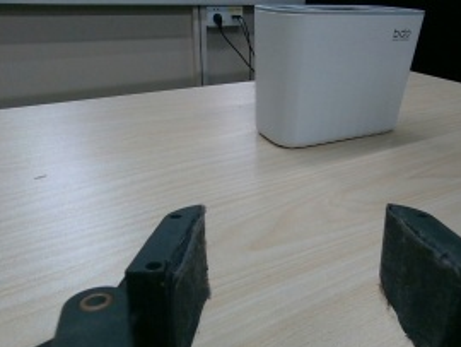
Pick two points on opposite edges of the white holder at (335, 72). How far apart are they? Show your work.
Actual size ~ 14.6 cm
Opposite edges: (255, 76), (408, 76)
Size in the image = 408 - 255 = 153 px
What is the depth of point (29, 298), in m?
0.17
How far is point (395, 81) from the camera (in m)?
0.35
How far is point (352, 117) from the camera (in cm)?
34.6
